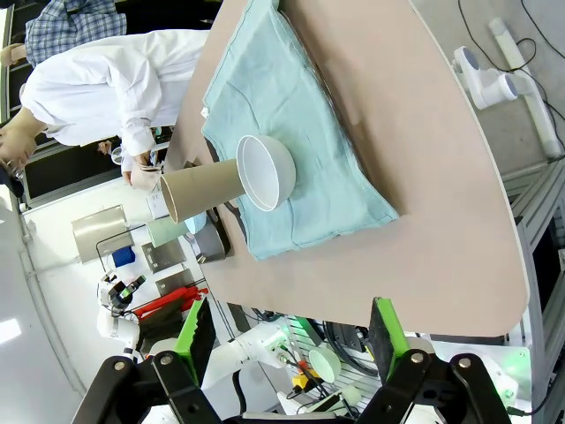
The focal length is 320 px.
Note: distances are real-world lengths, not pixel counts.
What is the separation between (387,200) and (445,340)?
0.334 m

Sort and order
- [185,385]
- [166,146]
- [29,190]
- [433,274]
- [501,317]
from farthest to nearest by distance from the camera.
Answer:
[29,190]
[166,146]
[433,274]
[501,317]
[185,385]

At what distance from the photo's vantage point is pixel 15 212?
325.7cm

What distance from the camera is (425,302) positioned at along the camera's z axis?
34.5 centimetres

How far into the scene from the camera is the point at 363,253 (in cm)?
41.4

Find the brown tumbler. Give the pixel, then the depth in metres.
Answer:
[199, 192], 0.506 metres

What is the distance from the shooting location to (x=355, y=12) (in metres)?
0.282

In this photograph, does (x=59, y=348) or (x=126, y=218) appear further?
(x=126, y=218)

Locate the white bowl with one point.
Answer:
(265, 172)

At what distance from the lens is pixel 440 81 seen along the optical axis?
0.244 metres

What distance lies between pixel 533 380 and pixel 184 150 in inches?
39.88

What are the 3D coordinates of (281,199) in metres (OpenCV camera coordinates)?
(-0.003, -0.027, 0.431)

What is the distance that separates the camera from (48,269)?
11.339 ft

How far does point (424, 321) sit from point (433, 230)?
0.412 feet

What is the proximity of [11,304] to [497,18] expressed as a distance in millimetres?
4477

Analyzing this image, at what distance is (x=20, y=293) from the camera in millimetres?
2845

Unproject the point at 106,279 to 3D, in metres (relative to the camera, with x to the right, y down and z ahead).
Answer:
(-0.667, 0.228, 1.070)

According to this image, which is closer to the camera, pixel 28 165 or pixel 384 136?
pixel 384 136

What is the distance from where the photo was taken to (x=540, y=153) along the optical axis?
0.809 meters
